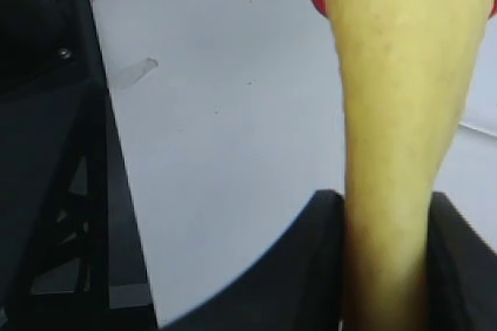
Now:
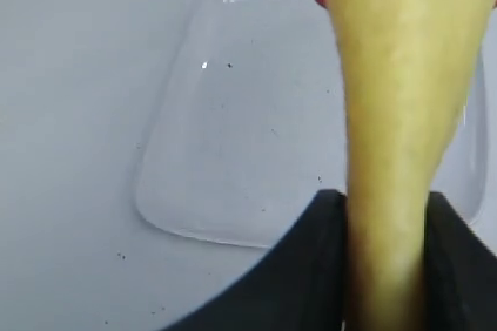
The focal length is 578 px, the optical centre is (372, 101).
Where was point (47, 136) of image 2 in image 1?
[307, 6]
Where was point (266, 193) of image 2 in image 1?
out of view
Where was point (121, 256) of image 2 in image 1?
hidden
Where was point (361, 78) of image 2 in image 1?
moved
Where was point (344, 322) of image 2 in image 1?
on the gripper
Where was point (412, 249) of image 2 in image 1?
moved
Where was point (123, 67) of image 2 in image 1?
out of view
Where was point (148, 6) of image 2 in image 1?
out of view
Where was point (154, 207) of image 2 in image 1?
hidden
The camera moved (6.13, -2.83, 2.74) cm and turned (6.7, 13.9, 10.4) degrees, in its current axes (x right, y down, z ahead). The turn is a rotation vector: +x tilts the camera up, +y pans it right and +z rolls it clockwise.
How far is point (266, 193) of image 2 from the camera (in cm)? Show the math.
In image 1: out of view, so can't triangulate
Depth: about 38.3 cm
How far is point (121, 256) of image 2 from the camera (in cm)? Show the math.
In image 1: hidden, so can't triangulate
Depth: about 36.4 cm
